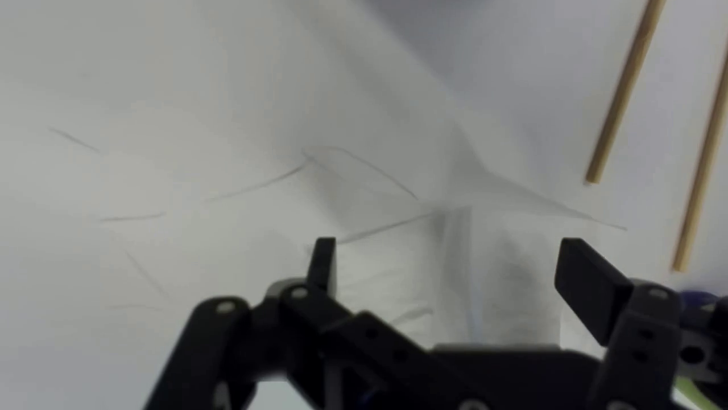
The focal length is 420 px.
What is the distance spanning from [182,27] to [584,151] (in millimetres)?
183

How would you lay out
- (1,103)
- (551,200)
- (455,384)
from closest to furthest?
(455,384) < (1,103) < (551,200)

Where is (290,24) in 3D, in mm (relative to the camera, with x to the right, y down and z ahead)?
(-30, -71, 164)

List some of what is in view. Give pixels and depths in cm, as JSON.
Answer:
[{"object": "white napkin", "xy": [353, 188], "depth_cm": 18.6}]

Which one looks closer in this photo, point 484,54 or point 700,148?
point 484,54

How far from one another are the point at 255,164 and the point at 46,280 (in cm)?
10.3

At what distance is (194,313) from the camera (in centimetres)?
10.7

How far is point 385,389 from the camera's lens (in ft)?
0.259

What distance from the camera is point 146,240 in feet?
0.589

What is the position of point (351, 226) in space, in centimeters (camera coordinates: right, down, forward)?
(-0.7, 0.9, 19.0)

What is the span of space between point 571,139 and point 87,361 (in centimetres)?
24.8

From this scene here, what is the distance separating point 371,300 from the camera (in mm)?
203

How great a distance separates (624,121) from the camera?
0.198 meters

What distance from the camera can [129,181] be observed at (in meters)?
0.171

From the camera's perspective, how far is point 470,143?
18.9 cm

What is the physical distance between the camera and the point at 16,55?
153 mm

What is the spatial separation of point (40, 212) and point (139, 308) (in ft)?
0.185

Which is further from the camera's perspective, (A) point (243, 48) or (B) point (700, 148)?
(B) point (700, 148)
